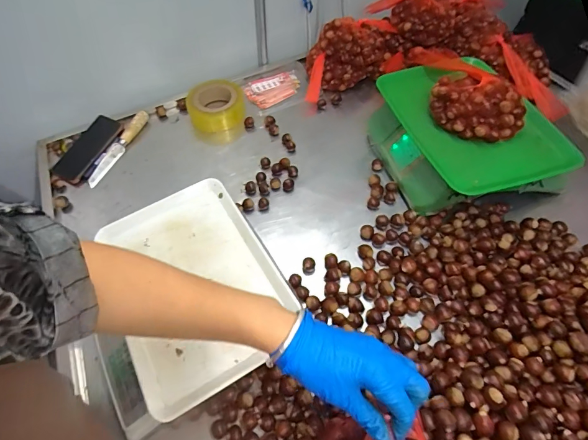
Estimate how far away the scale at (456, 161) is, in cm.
67.0
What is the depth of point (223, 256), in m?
0.501
